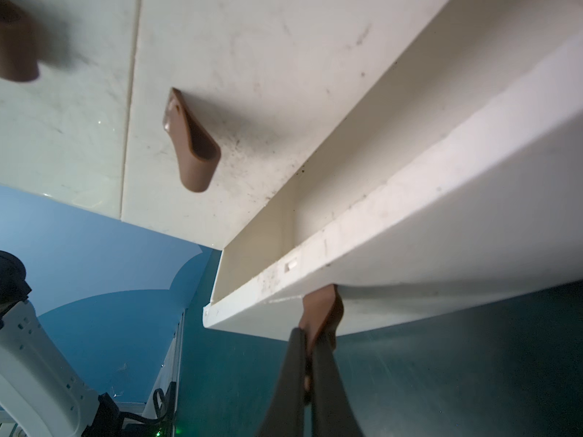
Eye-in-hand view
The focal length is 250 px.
Q1. Say the depth of point 74,169. Round it. Answer in a sentence.
A1. The estimated depth of point 74,169 from the camera is 14 cm.

Q2. Depth estimate for point 43,353, please. Round it. Answer in a sentence.
A2. Point 43,353 lies at roughly 34 cm from the camera.

Q3. By what amount is point 125,42 deeper than point 456,199? Round it. Answer in a sentence.
A3. The depth of point 125,42 exceeds that of point 456,199 by 3 cm.

